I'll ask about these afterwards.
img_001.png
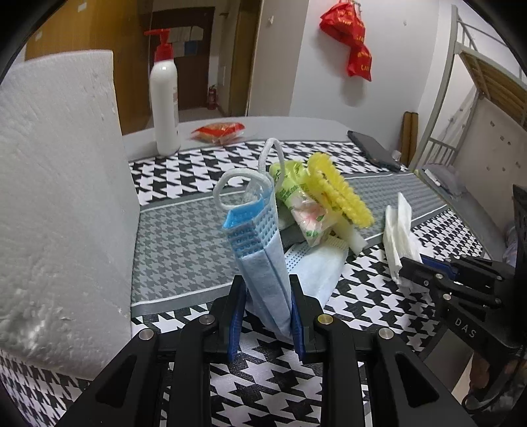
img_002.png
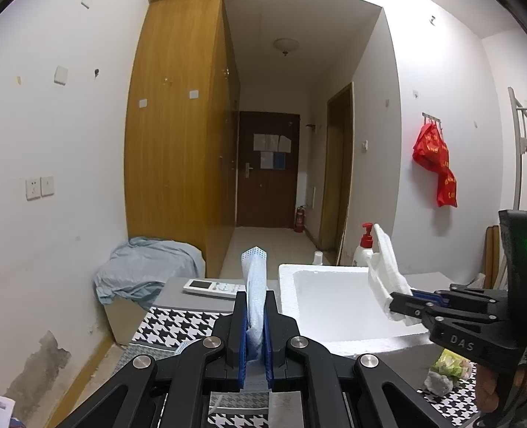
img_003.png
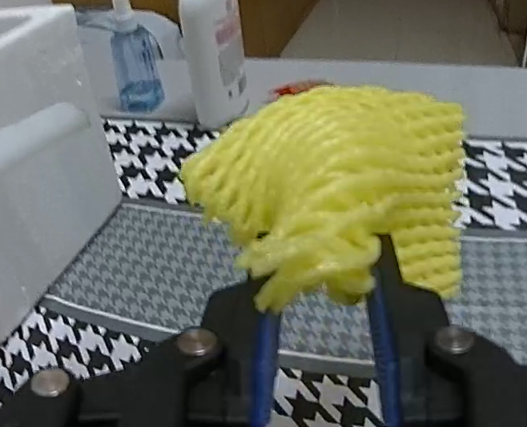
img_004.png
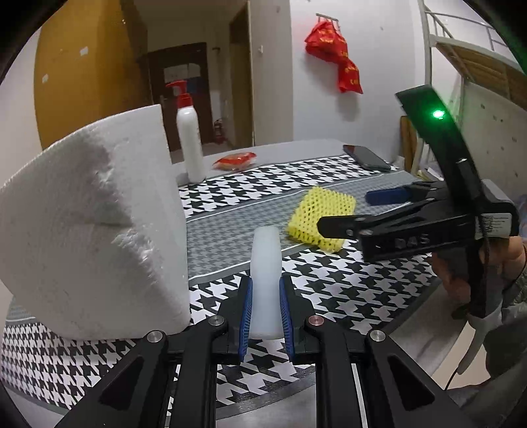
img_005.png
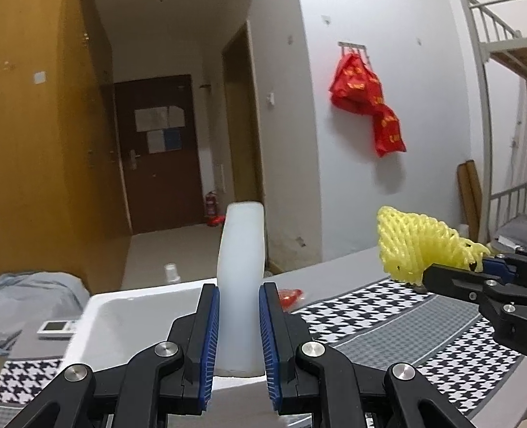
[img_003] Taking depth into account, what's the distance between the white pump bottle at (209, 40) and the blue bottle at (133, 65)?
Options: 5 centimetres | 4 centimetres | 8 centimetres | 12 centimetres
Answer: 12 centimetres
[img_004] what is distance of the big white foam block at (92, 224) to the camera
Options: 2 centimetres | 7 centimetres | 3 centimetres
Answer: 7 centimetres
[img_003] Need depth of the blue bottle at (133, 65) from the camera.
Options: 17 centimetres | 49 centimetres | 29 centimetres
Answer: 49 centimetres
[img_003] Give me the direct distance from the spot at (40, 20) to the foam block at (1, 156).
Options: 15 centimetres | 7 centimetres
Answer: 15 centimetres
